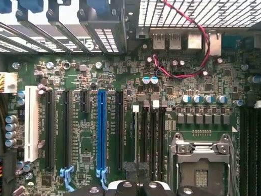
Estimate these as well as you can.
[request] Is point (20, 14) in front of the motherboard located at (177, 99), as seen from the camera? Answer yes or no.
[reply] Yes
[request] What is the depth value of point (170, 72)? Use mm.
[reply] Its depth is about 233 mm.
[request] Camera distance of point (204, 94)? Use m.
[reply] I'd estimate 0.235 m.
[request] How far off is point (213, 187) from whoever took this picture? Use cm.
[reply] Somewhere near 23.5 cm.
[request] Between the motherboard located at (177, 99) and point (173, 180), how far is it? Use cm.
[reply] 9.4 cm or so.
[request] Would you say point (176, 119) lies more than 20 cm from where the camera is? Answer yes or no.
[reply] Yes
